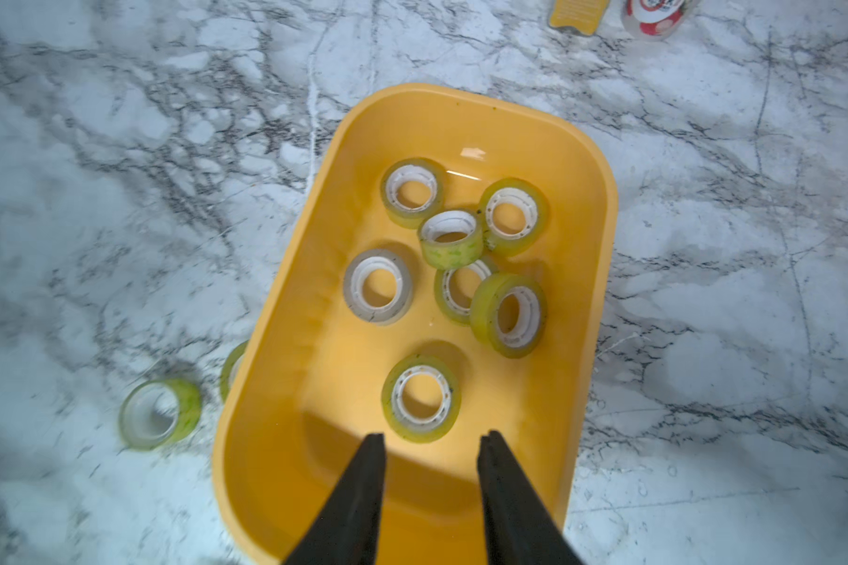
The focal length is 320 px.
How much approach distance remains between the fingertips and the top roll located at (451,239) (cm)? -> The top roll located at (451,239) is 14.6 centimetres ahead.
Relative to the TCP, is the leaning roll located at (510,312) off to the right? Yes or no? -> yes
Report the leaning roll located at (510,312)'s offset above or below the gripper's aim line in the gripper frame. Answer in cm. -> The TCP, moving up or down in the end effector's frame to center on the leaning roll located at (510,312), needs to go 3.1 centimetres down.
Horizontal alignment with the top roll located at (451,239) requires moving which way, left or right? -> The answer is right.
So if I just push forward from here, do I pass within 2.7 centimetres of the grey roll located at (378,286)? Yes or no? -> no
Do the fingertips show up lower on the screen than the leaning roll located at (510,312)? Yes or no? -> Yes.
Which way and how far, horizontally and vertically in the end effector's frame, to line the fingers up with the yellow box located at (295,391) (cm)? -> Aligning the claw with the yellow box located at (295,391) in gripper coordinates takes 9.1 centimetres left and 6.5 centimetres down.
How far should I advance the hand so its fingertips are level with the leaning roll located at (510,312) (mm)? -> 123 millimetres in the pointing direction.
